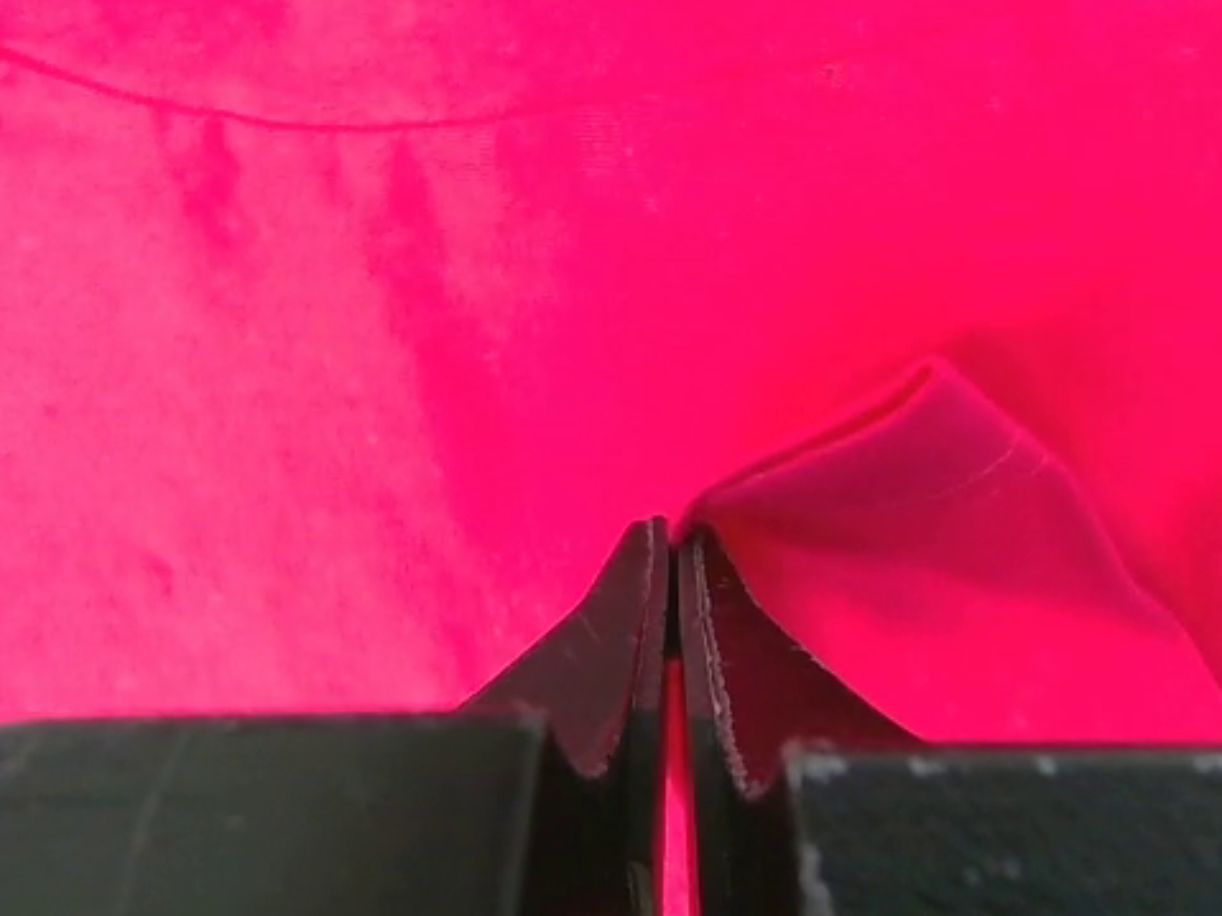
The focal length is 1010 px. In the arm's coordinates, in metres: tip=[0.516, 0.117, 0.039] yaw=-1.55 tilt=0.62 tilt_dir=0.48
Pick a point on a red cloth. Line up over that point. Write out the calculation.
Red cloth: at (376, 190)
Going straight down, the gripper lands at: (709, 495)
Error right in the image ~ -0.055 m
Error up in the image ~ 0.048 m
Image right, in the arm's axes = (cos(yaw), sin(yaw)) = (cos(-1.55), sin(-1.55)) = (0.021, -1.000)
Image up, in the arm's axes = (-sin(yaw), cos(yaw)) = (1.000, 0.021)
Move = error right * image right + error up * image up = -0.055 * (0.021, -1.000) + 0.048 * (1.000, 0.021) = (0.047, 0.056) m
Target = tip + move = (0.516, 0.117) + (0.047, 0.056) = (0.563, 0.173) m
Distance to move = sqrt(0.047**2 + 0.056**2) = 0.073 m
Lined up to begin with (within 0.02 m)? 0.073 >= 0.02, so no
